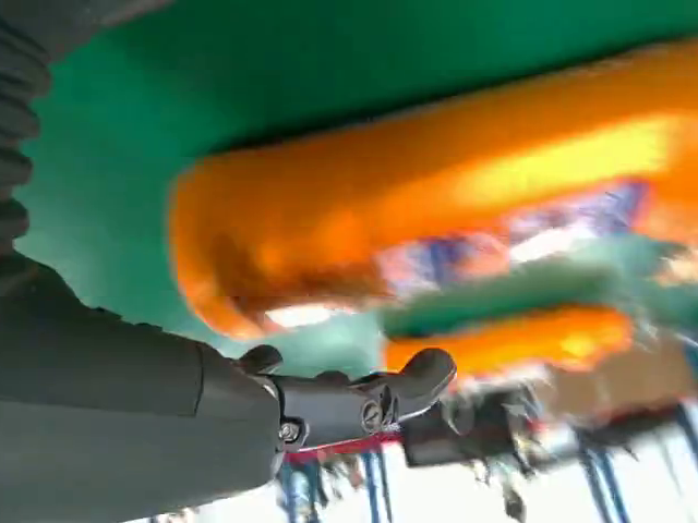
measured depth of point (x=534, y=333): 0.501 meters.
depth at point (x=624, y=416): 0.746 meters.
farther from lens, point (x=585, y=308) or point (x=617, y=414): Point (x=617, y=414).
